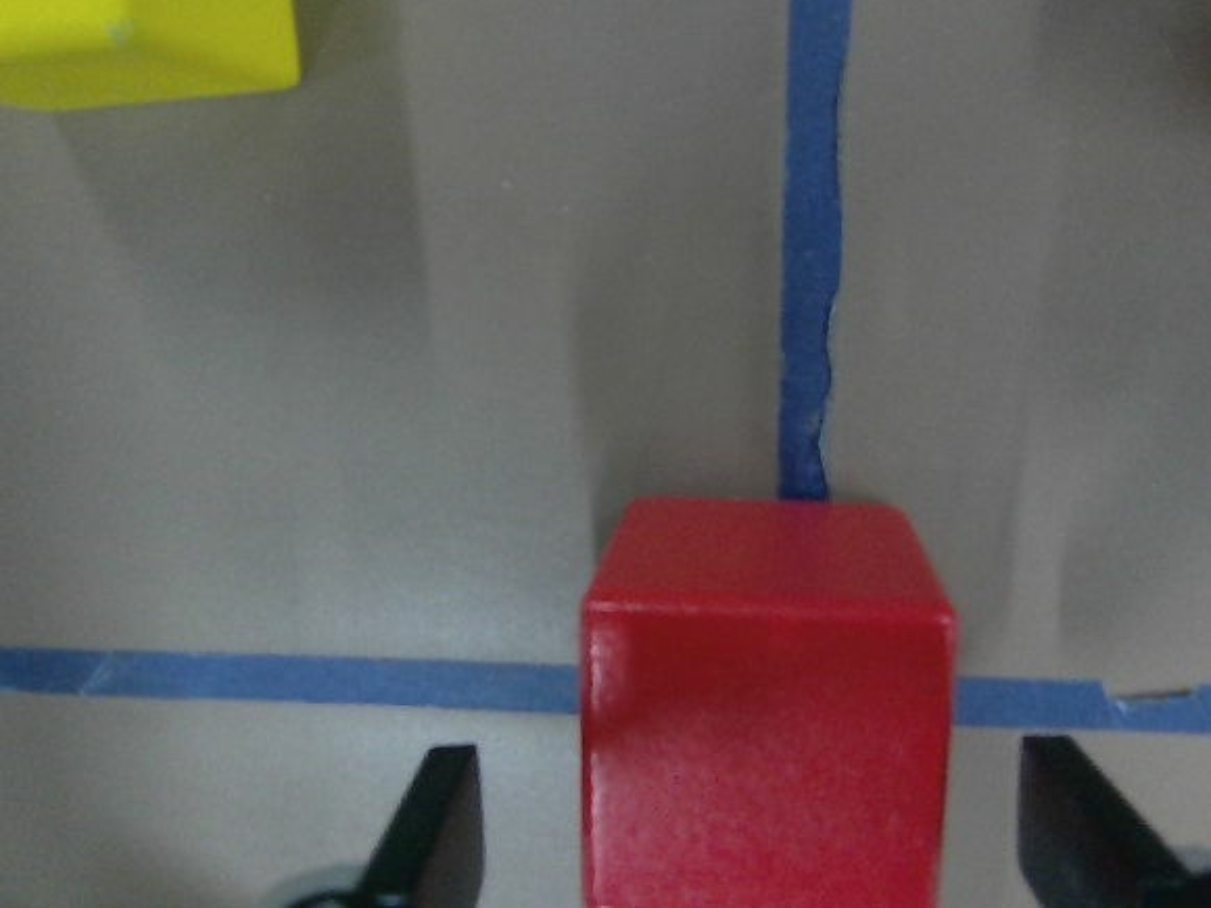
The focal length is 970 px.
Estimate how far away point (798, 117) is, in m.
0.159
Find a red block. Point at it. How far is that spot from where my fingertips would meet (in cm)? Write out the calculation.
Where the fingertips would meet: at (743, 769), depth: about 16.0 cm
Red block: at (773, 639), depth: about 12.7 cm
Forward = object depth - fingertip depth = 12.7 - 16.0 = -3.3 cm
Right of the fingertips: about 0.1 cm
Down from the fingertips: about -2.9 cm
Distance = sqrt(forward^2 + right^2 + down^2) = sqrt((-3.3)^2 + 0.1^2 + (-2.9)^2) = 4.4 cm
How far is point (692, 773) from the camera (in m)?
0.131
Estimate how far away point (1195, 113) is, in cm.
15.3
